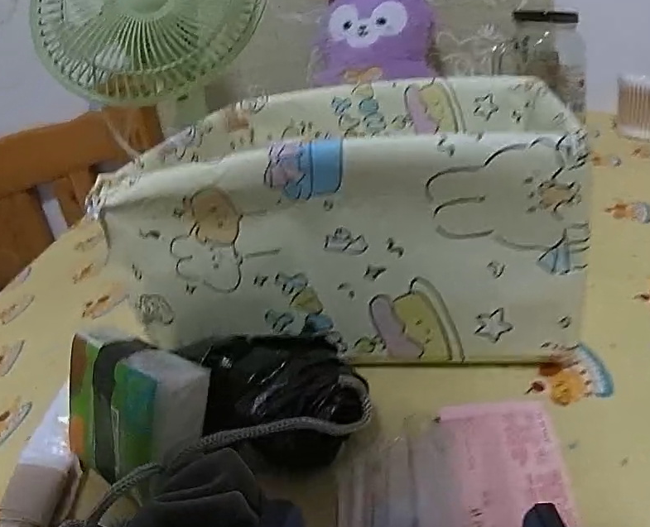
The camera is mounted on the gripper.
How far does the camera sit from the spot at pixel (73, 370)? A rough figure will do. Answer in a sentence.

From the viewpoint of this photo, the spot at pixel (73, 370) is 0.19m away.

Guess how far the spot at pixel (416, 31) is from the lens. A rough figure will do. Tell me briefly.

The spot at pixel (416, 31) is at a depth of 0.54m.

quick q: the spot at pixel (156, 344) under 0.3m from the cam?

Yes

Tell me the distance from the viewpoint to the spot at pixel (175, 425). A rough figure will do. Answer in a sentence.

The z-distance from the camera to the spot at pixel (175, 425) is 0.16m.

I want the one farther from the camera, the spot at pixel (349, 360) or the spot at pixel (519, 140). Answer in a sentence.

Of the spot at pixel (349, 360) and the spot at pixel (519, 140), the one with the larger depth is the spot at pixel (349, 360).

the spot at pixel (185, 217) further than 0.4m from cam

No

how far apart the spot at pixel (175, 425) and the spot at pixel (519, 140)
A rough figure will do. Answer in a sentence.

The spot at pixel (519, 140) lies at a distance from the spot at pixel (175, 425) of about 0.14m.

